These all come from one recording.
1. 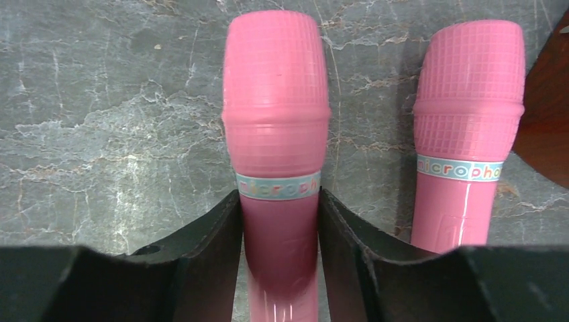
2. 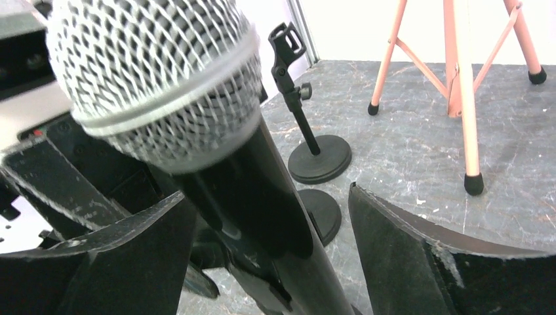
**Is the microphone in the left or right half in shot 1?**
right

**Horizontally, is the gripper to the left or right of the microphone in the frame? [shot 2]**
right

